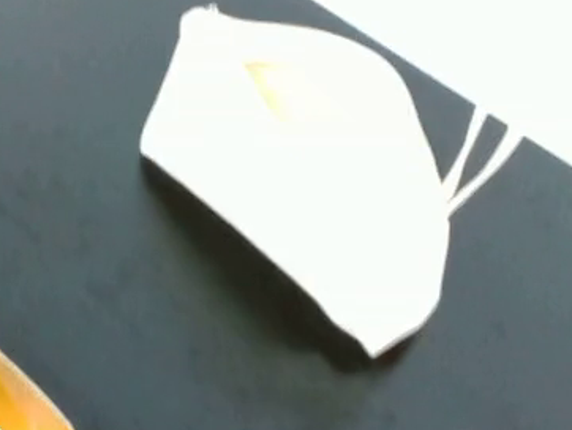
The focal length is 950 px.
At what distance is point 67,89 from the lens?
559mm

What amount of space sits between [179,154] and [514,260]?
0.210 metres

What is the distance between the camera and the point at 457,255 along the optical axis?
0.569m

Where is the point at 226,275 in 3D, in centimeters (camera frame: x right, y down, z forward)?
(-3.1, 3.2, 50.5)

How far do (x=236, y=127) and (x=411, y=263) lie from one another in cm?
11.9

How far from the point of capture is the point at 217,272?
504mm

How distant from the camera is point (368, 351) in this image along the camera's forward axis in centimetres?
48.9

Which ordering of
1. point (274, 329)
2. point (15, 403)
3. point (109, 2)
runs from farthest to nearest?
point (109, 2) > point (274, 329) > point (15, 403)

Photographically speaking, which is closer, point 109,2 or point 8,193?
point 8,193

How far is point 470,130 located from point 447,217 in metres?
0.089

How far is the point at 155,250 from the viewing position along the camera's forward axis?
0.501m

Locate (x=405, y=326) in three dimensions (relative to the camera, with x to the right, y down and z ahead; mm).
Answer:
(62, 59, 504)

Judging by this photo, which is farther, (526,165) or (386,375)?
(526,165)

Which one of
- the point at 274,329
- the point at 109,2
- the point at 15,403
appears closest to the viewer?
the point at 15,403

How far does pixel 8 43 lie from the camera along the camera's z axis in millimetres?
571

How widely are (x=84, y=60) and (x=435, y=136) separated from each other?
23.2cm

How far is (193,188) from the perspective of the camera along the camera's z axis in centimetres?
52.2

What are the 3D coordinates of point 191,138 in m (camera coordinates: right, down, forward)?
(-0.051, -0.042, 0.514)

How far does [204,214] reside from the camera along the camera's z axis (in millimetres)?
528

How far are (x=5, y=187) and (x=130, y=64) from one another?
132 mm

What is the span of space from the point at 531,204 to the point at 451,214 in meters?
0.059

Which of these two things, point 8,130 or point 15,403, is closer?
point 15,403

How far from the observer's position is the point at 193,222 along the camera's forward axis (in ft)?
1.711
